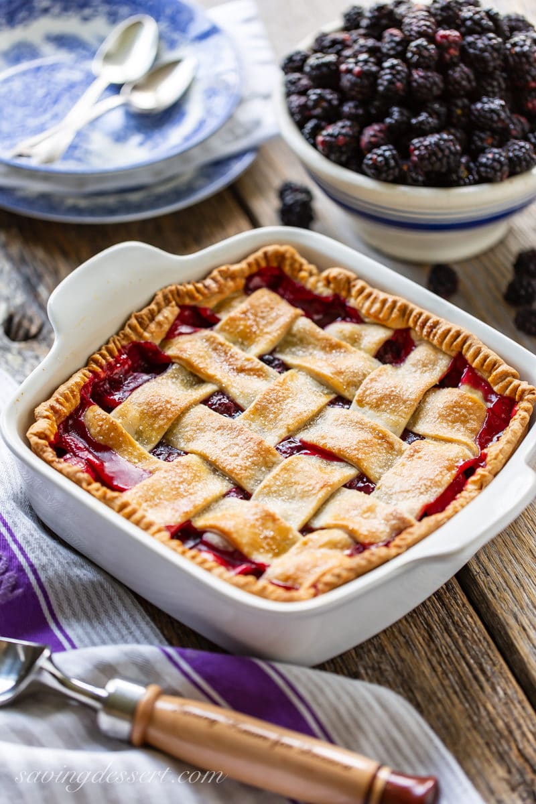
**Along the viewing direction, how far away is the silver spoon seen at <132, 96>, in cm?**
It's 91.2 cm away.

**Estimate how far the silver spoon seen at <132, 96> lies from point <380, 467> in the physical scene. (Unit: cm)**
Approximately 37.2 cm.

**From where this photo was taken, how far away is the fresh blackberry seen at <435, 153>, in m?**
Estimated at 0.744 m.

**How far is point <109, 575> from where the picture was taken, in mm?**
About 683 mm from the camera.

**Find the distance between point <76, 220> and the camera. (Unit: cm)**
84.9 cm.

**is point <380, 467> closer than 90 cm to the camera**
yes

